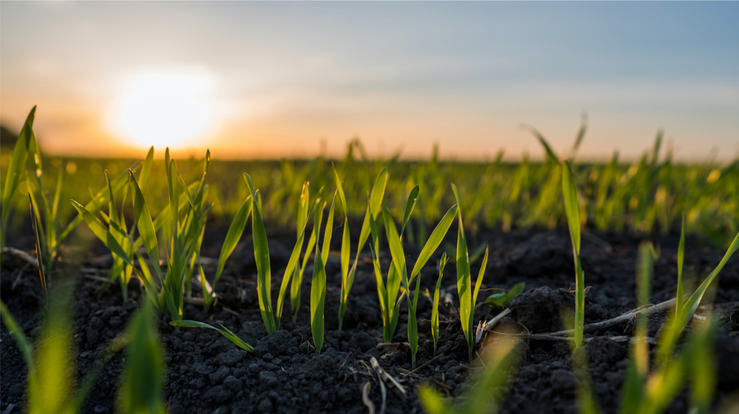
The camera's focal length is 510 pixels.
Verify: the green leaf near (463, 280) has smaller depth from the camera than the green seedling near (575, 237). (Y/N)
N.

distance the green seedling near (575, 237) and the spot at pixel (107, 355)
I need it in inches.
11.7

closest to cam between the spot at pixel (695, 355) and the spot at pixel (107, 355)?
spot at pixel (695, 355)

